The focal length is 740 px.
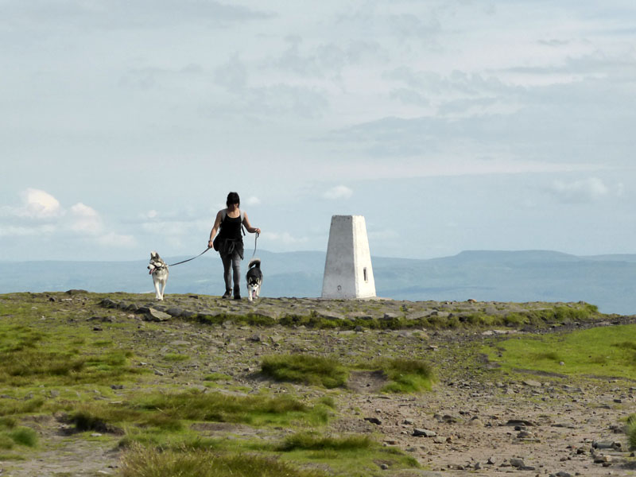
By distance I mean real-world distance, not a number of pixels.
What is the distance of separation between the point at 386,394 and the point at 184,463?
909 cm

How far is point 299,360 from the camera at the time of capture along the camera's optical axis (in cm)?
1770

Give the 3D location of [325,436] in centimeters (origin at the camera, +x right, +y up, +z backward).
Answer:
(12, -302, -1129)

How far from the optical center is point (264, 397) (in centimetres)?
1401

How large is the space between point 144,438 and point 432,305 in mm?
26158

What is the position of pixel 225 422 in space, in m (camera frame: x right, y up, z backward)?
(-1.53, -3.03, -12.15)

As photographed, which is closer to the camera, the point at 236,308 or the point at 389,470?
the point at 389,470

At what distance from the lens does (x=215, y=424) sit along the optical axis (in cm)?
1190

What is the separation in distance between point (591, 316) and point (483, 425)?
25583 mm

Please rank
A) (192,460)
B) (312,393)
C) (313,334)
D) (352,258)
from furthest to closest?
(352,258) → (313,334) → (312,393) → (192,460)

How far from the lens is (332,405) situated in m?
14.2

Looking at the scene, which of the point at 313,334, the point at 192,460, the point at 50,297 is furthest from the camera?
the point at 50,297

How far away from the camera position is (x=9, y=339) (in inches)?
858

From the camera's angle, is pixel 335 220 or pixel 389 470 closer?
pixel 389 470

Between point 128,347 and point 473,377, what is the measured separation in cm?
953

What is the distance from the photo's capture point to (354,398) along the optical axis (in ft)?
51.5

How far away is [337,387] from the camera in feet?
55.1

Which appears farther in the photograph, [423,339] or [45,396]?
[423,339]

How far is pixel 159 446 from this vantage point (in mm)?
9812

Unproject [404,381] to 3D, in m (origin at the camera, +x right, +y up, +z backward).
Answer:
(2.02, -3.35, -17.23)

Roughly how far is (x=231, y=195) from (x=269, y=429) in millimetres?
19728

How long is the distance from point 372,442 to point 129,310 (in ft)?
62.7

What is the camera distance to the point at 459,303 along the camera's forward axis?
37.2 meters
